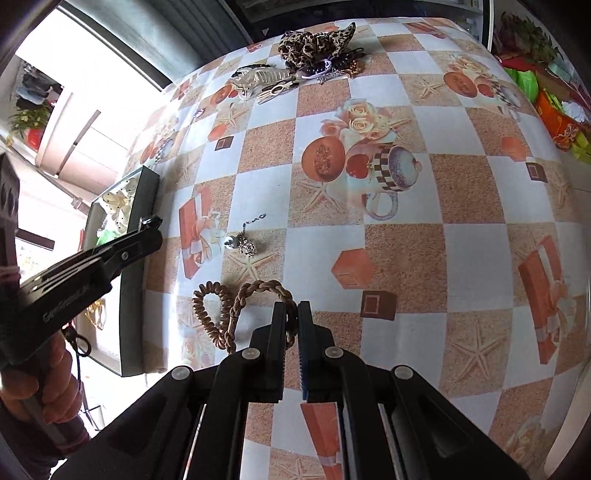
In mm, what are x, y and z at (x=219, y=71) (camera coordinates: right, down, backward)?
(-143, -372, -341)

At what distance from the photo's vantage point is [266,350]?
0.081m

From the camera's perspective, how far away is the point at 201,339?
0.655 feet

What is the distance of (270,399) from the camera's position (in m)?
0.065

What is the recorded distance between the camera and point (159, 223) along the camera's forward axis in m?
0.151

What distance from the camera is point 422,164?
0.160 meters

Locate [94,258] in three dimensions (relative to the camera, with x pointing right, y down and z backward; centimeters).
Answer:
(-12.5, 0.4, -10.6)

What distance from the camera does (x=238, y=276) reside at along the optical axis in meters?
0.200

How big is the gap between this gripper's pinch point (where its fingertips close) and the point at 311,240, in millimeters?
72

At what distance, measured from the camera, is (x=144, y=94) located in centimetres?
46.0

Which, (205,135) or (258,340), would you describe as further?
(205,135)

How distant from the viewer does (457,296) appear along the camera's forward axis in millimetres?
130

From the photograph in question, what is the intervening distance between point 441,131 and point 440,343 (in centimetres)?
18.6

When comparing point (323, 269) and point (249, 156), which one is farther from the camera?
point (249, 156)

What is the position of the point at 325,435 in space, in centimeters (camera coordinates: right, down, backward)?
(2.9, 14.7, -13.7)

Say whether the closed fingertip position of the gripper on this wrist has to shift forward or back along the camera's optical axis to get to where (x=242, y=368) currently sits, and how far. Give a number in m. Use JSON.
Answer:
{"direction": "back", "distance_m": 0.060}

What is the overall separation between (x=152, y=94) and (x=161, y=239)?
64.3cm

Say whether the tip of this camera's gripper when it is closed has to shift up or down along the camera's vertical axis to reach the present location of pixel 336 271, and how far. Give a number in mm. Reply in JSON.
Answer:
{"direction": "up", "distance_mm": 22}

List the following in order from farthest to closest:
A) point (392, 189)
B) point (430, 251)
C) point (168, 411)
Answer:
point (392, 189) → point (430, 251) → point (168, 411)

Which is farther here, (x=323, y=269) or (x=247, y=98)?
(x=247, y=98)

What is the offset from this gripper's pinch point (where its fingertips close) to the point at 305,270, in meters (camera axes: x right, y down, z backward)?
(0.011, -0.022, -0.049)

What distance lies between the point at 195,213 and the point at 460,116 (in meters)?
0.310

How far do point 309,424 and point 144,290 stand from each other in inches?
9.65

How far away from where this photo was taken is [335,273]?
0.554 feet

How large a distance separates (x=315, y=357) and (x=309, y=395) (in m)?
0.014

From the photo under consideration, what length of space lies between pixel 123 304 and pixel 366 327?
26.5 cm

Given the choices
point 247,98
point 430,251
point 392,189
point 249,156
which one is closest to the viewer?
point 430,251
